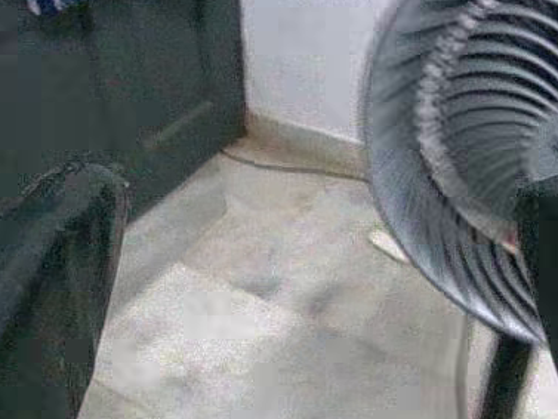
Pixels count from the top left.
- What's the depth to the spot at pixel (401, 139) in cm?
- approximately 36.2 cm
- The spot at pixel (351, 295) from the spot at pixel (401, 58), distance in cm?
- approximately 78.4 cm
- Next, the distance between the spot at pixel (401, 139) and the spot at pixel (287, 273). In cm, please.
- approximately 78.4 cm
- The spot at pixel (313, 231) is how far from the spot at pixel (213, 287) in cm?
- approximately 23.5 cm
- Depth check: which is nearer the camera, the spot at pixel (213, 287) or the spot at pixel (401, 58)?
- the spot at pixel (401, 58)
- Guess how far the spot at pixel (372, 293) is from the lens. In cm, please.
- approximately 108.0 cm
- Depth of the spot at pixel (313, 231) from the viewer in cm?
- approximately 121.1 cm
